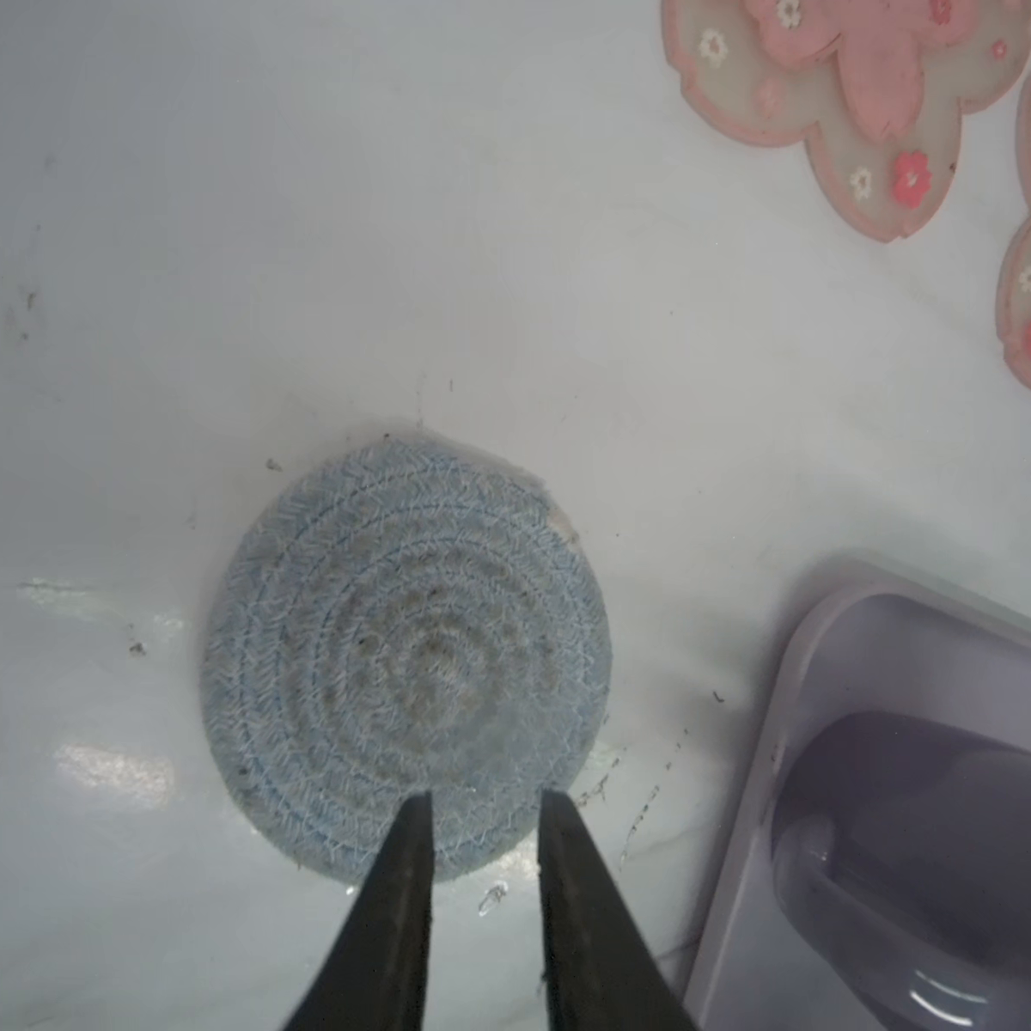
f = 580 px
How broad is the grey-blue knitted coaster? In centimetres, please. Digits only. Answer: 10.8
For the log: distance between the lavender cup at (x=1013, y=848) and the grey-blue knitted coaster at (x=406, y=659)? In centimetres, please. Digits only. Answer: 15.2
